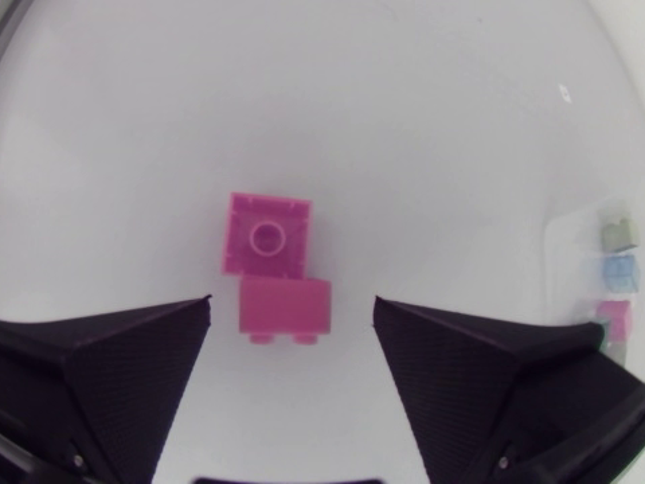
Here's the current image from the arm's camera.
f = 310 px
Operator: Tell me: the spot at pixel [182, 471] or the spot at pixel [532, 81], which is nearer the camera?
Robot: spot at pixel [182, 471]
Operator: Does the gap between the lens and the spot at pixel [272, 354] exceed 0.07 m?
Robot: yes
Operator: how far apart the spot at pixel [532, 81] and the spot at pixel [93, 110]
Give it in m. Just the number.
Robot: 0.315
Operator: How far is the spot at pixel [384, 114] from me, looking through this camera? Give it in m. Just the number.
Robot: 0.150
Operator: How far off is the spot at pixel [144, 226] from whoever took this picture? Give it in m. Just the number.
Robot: 0.123
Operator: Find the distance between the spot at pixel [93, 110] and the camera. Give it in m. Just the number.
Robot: 0.121
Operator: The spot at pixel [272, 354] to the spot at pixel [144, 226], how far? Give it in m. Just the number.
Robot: 0.082
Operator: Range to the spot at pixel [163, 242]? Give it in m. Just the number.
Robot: 0.124
